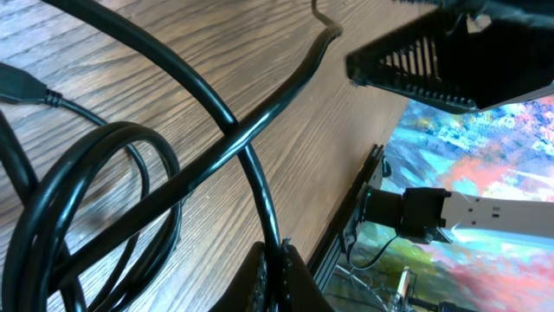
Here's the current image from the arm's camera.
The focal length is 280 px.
Next: the point at <528, 279> or the point at <353, 155>, which is closer to the camera?
1. the point at <528, 279>
2. the point at <353, 155>
2
Next: the point at <247, 244> or the point at <442, 212>, which is closer to the camera?
1. the point at <442, 212>
2. the point at <247, 244>
2
Next: the point at <152, 32> or the point at <488, 126>, which is closer to the camera?
1. the point at <152, 32>
2. the point at <488, 126>
1
distance from camera to the point at <199, 139>?
1. 23 cm
2. 43 cm
1
Using depth, how far is the point at <528, 279> from the point at <353, 155>?
1. 74 cm
2. 120 cm
2
